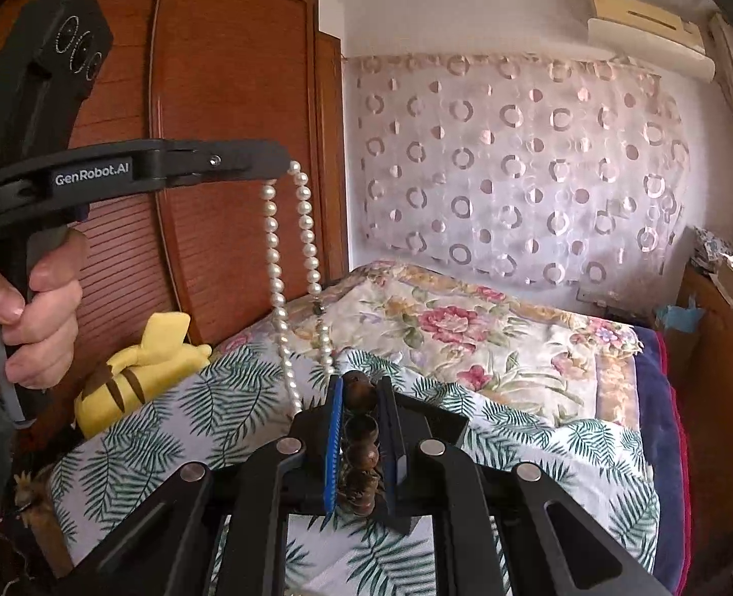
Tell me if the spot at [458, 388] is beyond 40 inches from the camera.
No
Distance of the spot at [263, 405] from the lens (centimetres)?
39
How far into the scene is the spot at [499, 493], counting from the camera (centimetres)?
6
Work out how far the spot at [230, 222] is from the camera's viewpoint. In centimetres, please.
98
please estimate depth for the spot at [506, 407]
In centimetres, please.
70
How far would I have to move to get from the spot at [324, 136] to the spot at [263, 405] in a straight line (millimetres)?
1252
